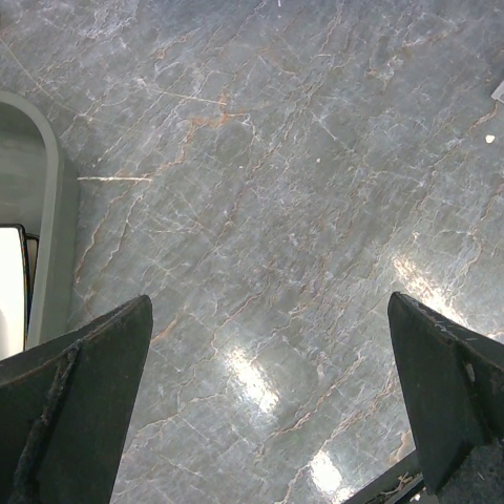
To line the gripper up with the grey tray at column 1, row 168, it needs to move 233 millimetres left.
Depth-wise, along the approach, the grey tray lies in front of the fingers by 200 millimetres.
